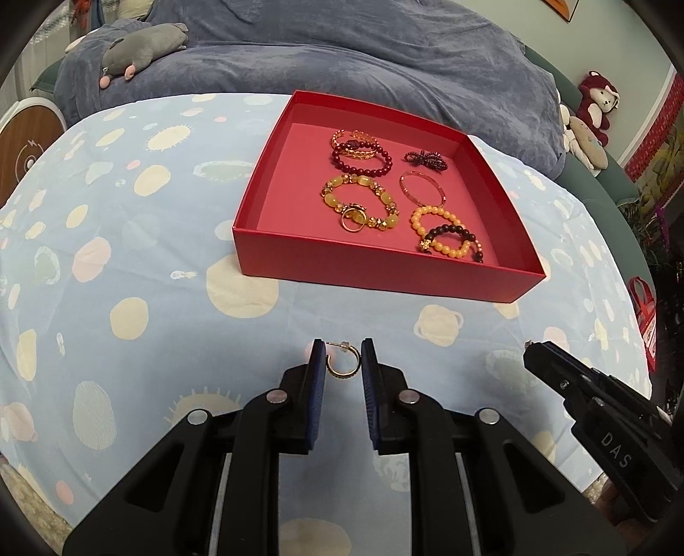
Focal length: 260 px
distance camera the blue blanket @ x=342, y=56
Answer in cm. A rough figure will do.
About 71 cm from the camera.
For this image, determine the depth of the spot at pixel x=214, y=142. Answer in cm. A rough figure will do.
Looks like 25 cm.
Estimate the real-world distance between the dark bead bow @ x=425, y=160 and the red open box @ x=372, y=267. Answer in cm. A rough figure will do.
That's roughly 21 cm.
Which one is farther, camera-wise: the spot at pixel x=334, y=257 or the dark bead bow @ x=425, y=160?
The dark bead bow @ x=425, y=160, I'd say.
How far away from the viewer does the spot at pixel x=182, y=291 sit? Answer in cm. A rough figure will do.
It's about 16 cm away.
